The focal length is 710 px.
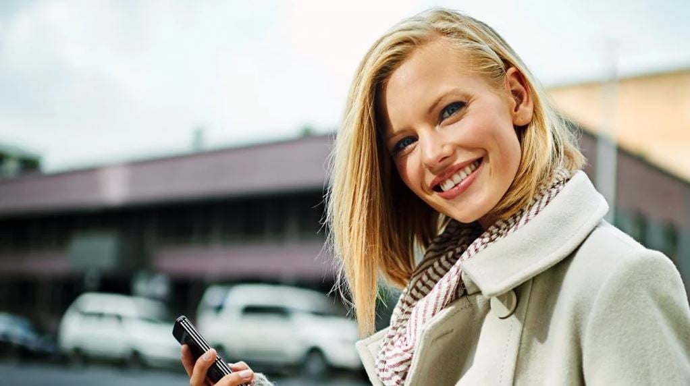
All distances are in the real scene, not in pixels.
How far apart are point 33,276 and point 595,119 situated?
24.0 meters

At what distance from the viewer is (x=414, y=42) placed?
1233 mm

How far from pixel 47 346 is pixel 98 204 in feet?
36.0

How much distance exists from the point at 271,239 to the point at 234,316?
8.98 metres

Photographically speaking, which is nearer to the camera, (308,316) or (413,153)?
(413,153)

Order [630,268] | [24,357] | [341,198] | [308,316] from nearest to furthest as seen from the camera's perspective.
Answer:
1. [630,268]
2. [341,198]
3. [308,316]
4. [24,357]

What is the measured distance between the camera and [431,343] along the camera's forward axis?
1176 millimetres

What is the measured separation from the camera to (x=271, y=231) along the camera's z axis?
78.6 ft

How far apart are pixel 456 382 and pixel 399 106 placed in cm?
47

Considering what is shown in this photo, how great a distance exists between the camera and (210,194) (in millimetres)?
24750

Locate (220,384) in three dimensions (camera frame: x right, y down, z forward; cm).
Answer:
(-23, 36, 133)

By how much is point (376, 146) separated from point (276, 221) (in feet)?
74.3

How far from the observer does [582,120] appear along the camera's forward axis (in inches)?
897

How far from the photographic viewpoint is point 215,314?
50.7 feet

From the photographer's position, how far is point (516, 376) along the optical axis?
1.06 m

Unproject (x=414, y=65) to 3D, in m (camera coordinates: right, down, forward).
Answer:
(0.12, -0.22, 1.22)

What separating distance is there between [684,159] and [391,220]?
79.1 ft

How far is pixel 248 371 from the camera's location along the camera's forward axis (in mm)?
1379

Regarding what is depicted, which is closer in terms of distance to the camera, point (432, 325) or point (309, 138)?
point (432, 325)

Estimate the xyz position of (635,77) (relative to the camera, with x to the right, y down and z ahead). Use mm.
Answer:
(9589, -3798, 23469)

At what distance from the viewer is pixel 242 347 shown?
14633mm

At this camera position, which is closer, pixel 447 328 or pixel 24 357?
pixel 447 328

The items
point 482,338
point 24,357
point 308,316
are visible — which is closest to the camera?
point 482,338
